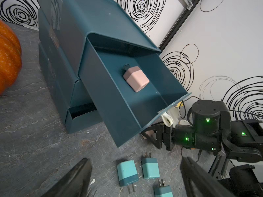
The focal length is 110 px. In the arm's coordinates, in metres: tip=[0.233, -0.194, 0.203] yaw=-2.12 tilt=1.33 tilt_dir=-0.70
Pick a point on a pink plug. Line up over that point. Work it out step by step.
Pink plug: at (136, 78)
Where the gripper would land: (80, 196)
Gap right in the picture ≈ 0.015 m
Gap up in the picture ≈ 0.162 m
Picture right, in the arm's axes = (cos(yaw), sin(yaw)) = (cos(-2.12), sin(-2.12)) = (-0.522, -0.853)
Picture up, in the arm's axes = (-sin(yaw), cos(yaw)) = (0.853, -0.522)
Move = gap right · picture right + gap up · picture up = 0.015 · (-0.522, -0.853) + 0.162 · (0.853, -0.522) = (0.130, -0.097) m
New position = tip + move = (0.233, -0.194) + (0.130, -0.097) = (0.363, -0.291) m
Distance to move = √(0.130² + (-0.097)²) = 0.162 m
Lined up before moving (within 0.02 m)? 0.162 ≥ 0.02, so no
